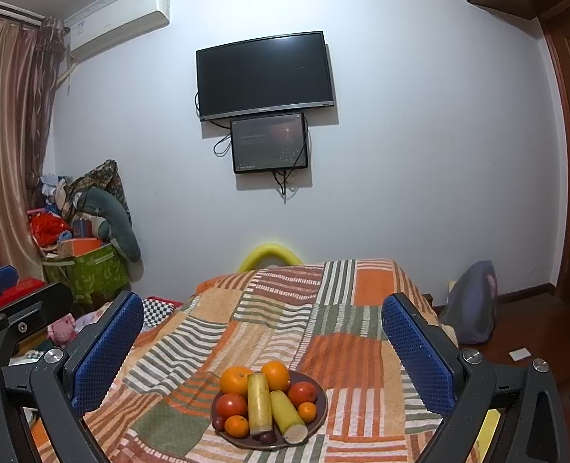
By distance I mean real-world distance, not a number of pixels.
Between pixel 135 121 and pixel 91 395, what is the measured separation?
1.84 m

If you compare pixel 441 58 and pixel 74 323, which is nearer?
pixel 74 323

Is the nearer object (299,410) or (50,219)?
(299,410)

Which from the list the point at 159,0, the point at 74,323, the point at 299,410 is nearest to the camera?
the point at 299,410

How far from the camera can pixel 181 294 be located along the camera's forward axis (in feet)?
5.68

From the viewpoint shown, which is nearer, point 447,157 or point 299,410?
point 299,410

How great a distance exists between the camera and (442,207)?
1.43 m

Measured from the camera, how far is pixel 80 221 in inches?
54.43

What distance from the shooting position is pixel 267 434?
33.9cm

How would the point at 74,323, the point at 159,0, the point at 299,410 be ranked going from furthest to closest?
the point at 159,0
the point at 74,323
the point at 299,410

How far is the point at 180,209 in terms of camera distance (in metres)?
1.60

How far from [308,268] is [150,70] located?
1534mm

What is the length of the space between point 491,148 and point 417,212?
64.1 centimetres

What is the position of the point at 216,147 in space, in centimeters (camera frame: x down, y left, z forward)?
(-46.3, 37.6, 150.3)

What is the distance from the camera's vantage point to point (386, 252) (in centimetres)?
152.3

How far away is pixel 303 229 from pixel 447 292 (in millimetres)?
984

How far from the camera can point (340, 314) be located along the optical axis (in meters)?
0.68

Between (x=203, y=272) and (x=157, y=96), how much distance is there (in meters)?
1.12

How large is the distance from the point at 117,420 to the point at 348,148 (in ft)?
4.77

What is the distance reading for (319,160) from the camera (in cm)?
145.8

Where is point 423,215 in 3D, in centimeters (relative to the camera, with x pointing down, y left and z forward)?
(-8.2, -77.1, 145.2)

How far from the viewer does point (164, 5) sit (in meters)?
1.26

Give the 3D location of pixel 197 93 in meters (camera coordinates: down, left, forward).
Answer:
(-0.753, 0.470, 1.376)
